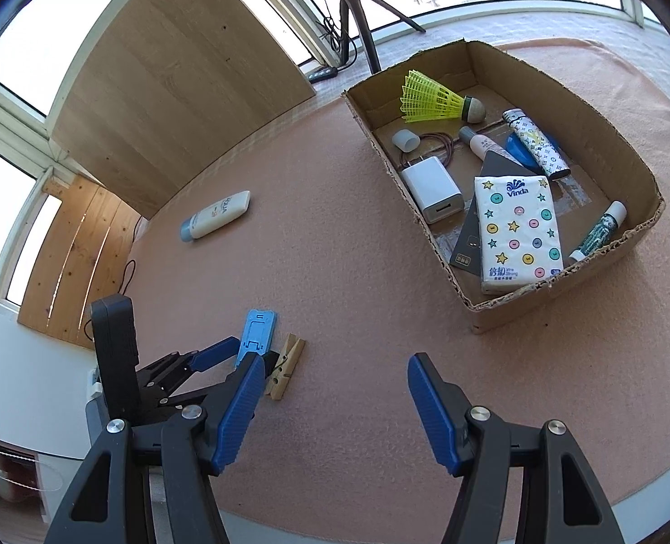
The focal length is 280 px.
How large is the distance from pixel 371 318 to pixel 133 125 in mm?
599

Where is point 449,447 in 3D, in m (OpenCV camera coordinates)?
(0.032, 0.049, 0.062)

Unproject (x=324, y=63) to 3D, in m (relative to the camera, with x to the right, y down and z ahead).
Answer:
(-0.021, -0.417, 0.442)

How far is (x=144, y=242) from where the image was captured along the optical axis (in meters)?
0.580

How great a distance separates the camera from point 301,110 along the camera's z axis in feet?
1.364

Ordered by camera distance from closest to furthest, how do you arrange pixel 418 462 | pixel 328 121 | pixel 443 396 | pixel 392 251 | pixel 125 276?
pixel 443 396
pixel 418 462
pixel 392 251
pixel 328 121
pixel 125 276

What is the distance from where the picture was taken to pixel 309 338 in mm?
232

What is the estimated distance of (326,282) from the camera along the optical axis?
24.6 centimetres

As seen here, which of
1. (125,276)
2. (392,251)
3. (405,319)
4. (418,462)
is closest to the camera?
(418,462)

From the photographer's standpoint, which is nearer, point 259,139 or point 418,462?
point 418,462

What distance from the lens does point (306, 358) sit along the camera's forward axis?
0.226 metres

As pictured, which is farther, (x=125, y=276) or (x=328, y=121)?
(x=125, y=276)

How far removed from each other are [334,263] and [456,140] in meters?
0.167

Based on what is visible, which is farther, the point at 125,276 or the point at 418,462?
the point at 125,276

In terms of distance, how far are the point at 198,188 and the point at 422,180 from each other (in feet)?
1.544

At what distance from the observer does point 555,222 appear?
13.0 cm

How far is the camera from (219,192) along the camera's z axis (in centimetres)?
43.3

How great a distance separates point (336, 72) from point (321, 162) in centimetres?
25.2

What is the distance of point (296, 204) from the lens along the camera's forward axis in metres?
0.309

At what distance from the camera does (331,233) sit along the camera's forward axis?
0.265 meters

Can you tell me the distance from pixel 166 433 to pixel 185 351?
1.005 ft

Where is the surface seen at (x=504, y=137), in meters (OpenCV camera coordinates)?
(0.155, -0.126, 0.201)

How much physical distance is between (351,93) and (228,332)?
289 mm
